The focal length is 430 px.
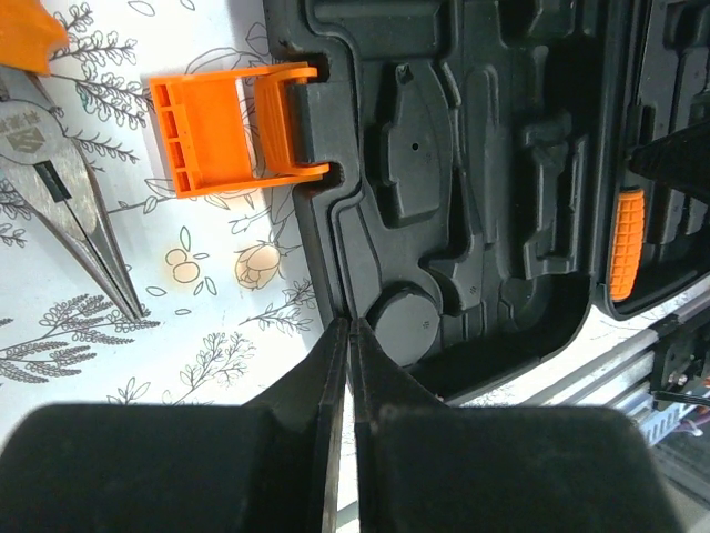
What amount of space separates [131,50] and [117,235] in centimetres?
5.7

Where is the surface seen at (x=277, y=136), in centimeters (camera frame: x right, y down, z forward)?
(-2.5, -4.3, 13.7)

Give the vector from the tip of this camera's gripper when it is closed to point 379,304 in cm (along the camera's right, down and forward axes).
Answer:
(1.3, -0.5, 2.5)

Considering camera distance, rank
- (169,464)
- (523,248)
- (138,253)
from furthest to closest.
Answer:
(523,248) → (138,253) → (169,464)

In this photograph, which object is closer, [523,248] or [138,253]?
[138,253]

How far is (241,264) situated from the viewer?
0.530 ft

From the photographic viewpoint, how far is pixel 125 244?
141 mm

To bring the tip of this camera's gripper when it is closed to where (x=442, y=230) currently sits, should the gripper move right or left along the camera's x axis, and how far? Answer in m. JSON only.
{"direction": "right", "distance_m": 0.041}

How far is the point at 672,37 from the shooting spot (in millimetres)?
212

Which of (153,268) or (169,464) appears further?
(153,268)

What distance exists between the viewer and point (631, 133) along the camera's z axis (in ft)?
0.679

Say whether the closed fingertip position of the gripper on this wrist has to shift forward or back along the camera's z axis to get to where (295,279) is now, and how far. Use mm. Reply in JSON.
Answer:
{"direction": "forward", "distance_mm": 25}

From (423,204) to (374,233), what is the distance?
23mm

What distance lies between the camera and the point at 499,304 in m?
0.230

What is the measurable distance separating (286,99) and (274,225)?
0.163ft

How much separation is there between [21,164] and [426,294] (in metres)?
0.144

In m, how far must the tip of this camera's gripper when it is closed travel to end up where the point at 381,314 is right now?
0.028

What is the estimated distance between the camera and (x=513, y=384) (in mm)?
266

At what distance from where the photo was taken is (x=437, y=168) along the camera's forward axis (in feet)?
0.556

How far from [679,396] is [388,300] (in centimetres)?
34.0

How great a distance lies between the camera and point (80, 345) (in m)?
0.142

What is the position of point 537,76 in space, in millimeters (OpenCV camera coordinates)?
(82, -89, 193)

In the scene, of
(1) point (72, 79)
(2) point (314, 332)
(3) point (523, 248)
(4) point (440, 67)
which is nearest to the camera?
(1) point (72, 79)

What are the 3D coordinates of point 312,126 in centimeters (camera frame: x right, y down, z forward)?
(-1.3, -4.4, 12.8)

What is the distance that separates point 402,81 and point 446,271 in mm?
79

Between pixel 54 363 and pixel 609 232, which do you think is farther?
pixel 609 232

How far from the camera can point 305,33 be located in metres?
0.119
